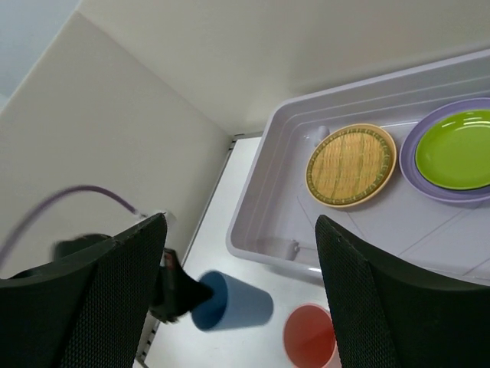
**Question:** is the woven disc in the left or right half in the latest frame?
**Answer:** Right.

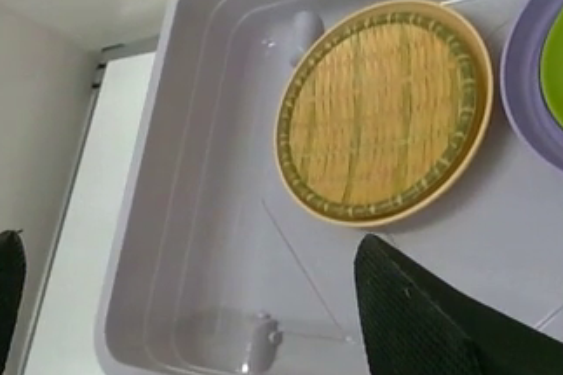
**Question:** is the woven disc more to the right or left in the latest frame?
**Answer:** Right.

